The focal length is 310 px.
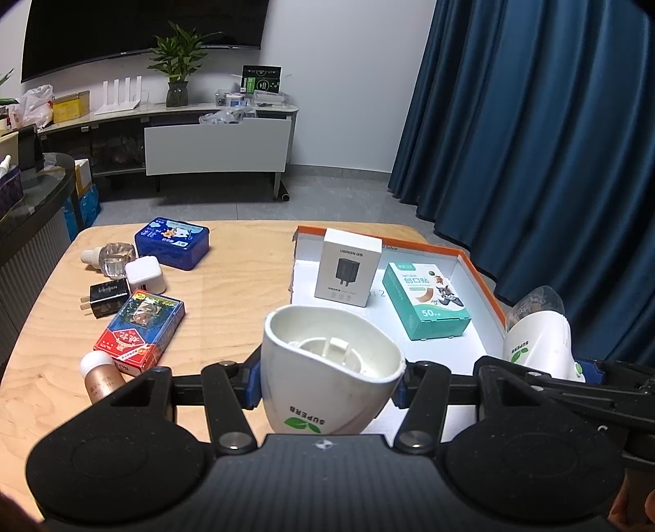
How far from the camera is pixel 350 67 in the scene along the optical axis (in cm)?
139.2

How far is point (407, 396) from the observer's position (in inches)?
3.94

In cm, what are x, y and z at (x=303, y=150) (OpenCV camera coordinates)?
(-13.4, -76.7, 169.6)

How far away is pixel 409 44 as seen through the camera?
4.342 feet

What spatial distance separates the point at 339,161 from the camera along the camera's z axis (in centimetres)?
178.9

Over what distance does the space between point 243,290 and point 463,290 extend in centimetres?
28.2

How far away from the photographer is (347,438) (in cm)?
6.0

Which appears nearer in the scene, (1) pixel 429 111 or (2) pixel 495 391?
(2) pixel 495 391

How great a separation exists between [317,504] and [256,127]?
1.28 m

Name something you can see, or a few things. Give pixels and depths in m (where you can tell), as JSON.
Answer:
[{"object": "clear bottle", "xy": [110, 258]}, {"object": "red card pack", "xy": [139, 327], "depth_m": 0.239}, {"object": "white charger box", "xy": [348, 268], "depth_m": 0.309}, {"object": "teal plaster box", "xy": [426, 298], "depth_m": 0.321}, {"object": "heater", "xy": [536, 344], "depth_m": 0.141}, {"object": "white cap", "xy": [328, 360]}]

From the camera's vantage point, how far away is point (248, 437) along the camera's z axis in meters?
0.06

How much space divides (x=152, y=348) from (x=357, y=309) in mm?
217

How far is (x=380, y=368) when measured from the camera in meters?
0.11

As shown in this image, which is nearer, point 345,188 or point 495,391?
point 495,391

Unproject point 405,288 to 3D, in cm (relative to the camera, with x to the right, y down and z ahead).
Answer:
(8.7, 1.0, 32.9)

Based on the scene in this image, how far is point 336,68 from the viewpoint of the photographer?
4.536ft

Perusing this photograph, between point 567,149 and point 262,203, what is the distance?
1.33 metres

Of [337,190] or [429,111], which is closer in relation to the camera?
[429,111]
